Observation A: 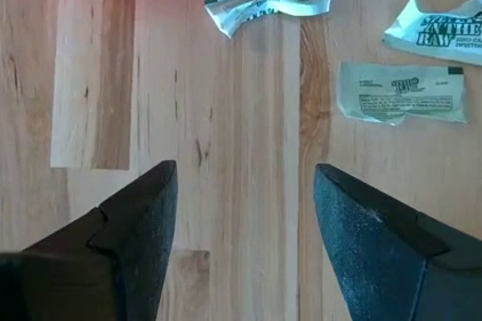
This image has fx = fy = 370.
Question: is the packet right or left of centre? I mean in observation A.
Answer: Right.

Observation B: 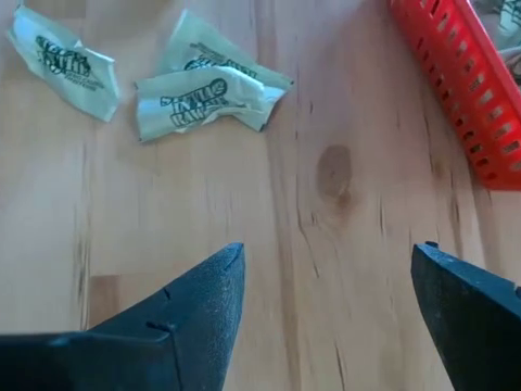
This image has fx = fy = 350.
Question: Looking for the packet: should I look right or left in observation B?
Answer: Left.

